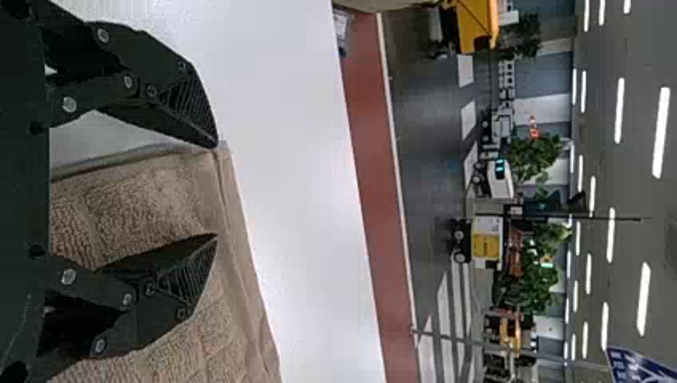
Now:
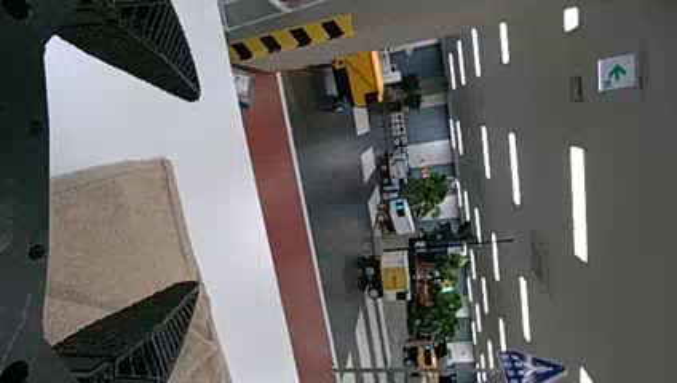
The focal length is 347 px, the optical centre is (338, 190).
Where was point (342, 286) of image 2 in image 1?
[428, 247]
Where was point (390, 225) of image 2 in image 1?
[486, 188]
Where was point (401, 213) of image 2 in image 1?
[500, 175]
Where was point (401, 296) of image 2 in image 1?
[491, 264]
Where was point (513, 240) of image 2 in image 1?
[640, 219]
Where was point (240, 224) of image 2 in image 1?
[333, 211]
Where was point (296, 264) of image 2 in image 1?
[383, 222]
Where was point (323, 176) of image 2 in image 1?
[418, 130]
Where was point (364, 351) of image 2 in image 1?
[445, 318]
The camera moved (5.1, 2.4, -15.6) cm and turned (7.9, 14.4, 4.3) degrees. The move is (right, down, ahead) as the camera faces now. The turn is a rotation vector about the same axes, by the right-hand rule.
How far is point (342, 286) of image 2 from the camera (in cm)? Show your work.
In image 1: (428, 247)
Lens distortion: small
Without the rotation = (428, 247) rotated by (-7.9, -14.4, -4.3) degrees = (346, 291)
Shift in y = 291 - 286 = 5 px, too small to triangulate
Depth ≈ 430.7 cm
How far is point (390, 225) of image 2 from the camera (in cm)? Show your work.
In image 1: (486, 188)
Lens distortion: small
Without the rotation = (486, 188) rotated by (-7.9, -14.4, -4.3) degrees = (393, 227)
Shift in x = 393 - 390 = 3 px, too small to triangulate
Depth ≈ 765.0 cm
